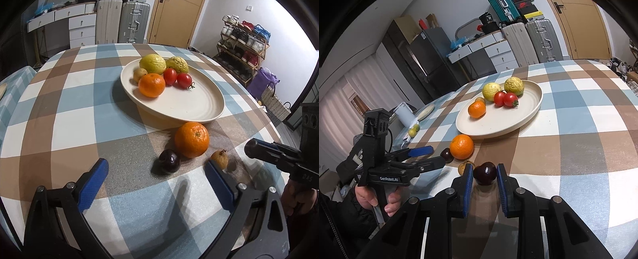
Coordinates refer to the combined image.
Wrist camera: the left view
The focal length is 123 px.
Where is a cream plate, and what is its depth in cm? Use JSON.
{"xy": [199, 111], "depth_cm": 20.4}
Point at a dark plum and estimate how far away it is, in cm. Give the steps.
Location: (169, 161)
Edges: (163, 150), (175, 172)
Span in the image = √((175 − 163)² + (172 − 150)²) = 25 px
Actual span ≈ 2.6 cm
Distance from the camera = focal length × actual span ÷ span in the image = 123 × 2.6 ÷ 25 = 12.8 cm
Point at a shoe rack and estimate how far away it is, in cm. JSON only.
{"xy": [243, 50], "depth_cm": 108.5}
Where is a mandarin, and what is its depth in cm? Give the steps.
Location: (152, 85)
Edges: (137, 86), (165, 85)
Span in the image = √((165 − 137)² + (86 − 85)²) = 28 px
Actual span ≈ 4.3 cm
Distance from the camera = focal length × actual span ÷ span in the image = 123 × 4.3 ÷ 28 = 18.9 cm
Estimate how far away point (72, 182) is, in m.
0.067
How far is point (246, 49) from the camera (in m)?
1.041
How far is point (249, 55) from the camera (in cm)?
99.3
